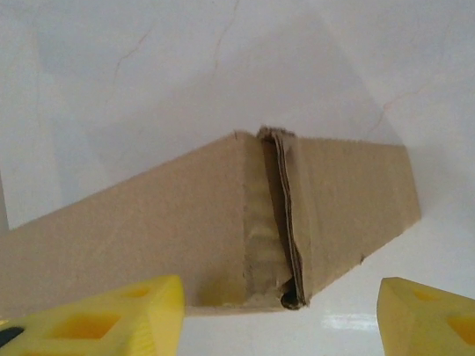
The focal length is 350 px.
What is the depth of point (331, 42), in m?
0.256
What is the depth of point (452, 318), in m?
0.069
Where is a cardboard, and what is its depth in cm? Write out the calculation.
Pixel: (259, 218)
Endpoints: (203, 146), (210, 312)
Span in pixels = sqrt((210 - 203)^2 + (312 - 146)^2) = 166 px
True span: about 5.5 cm
Distance = focal length * true span / span in pixels = 350 * 5.5 / 166 = 11.6 cm
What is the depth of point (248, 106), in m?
0.302
